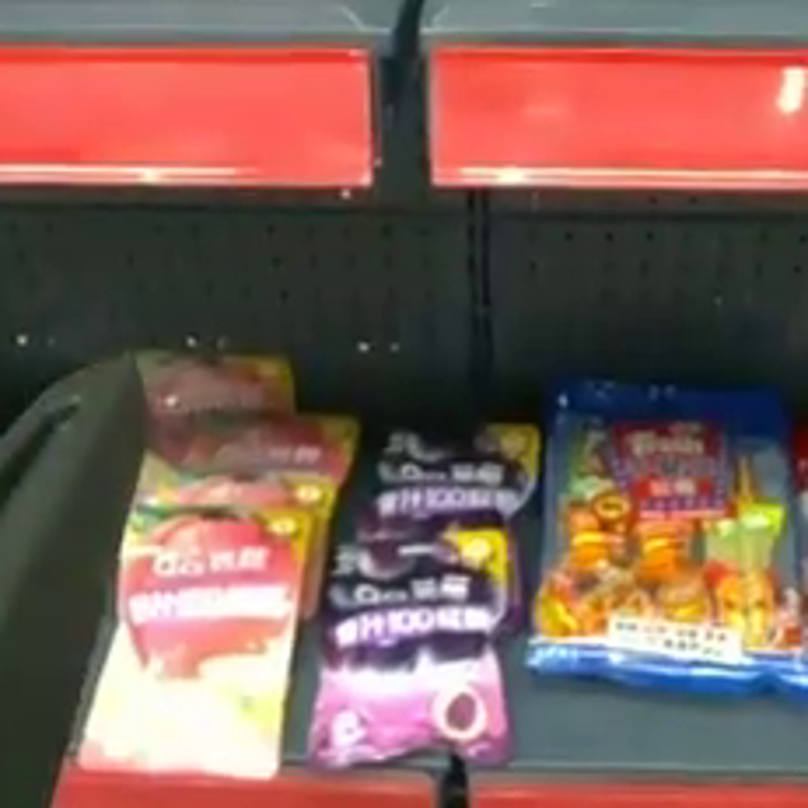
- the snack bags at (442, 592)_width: 12.0 cm.
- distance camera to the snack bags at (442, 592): 67.9 cm.
